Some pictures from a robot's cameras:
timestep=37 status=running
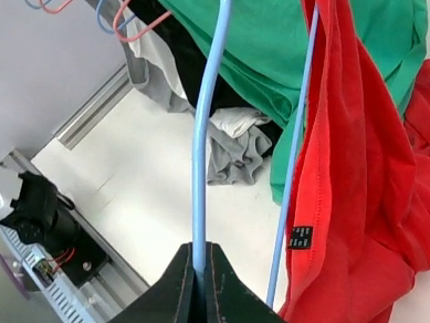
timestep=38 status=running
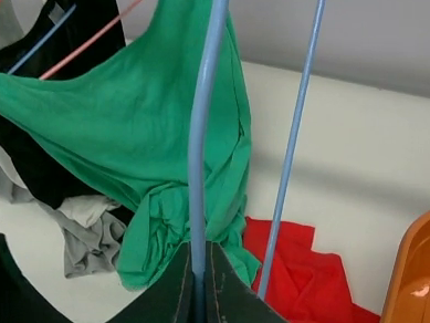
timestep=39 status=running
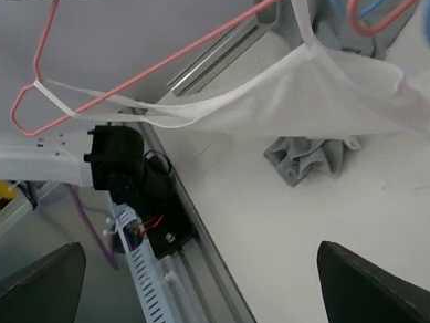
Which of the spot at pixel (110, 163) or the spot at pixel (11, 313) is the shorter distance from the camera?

spot at pixel (11, 313)

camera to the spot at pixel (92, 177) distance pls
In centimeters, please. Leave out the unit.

55.8

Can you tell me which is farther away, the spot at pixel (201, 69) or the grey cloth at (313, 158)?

spot at pixel (201, 69)

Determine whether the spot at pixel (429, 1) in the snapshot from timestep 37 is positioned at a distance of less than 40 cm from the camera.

No

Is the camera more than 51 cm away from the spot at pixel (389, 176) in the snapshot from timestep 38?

Yes

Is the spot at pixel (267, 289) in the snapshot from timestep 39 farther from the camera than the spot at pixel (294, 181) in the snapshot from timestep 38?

No

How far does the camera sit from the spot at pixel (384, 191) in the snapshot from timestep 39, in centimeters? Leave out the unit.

47.7

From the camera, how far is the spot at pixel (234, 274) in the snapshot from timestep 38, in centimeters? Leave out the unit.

10.9

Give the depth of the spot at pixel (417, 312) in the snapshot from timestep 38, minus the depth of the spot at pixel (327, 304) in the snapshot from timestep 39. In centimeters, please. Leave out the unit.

36.7

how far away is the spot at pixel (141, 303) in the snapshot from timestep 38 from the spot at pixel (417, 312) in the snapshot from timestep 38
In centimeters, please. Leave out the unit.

51.1

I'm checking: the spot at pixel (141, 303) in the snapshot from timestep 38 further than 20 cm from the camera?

No

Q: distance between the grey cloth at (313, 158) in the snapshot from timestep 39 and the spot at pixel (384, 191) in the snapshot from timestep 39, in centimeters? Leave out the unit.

8.8

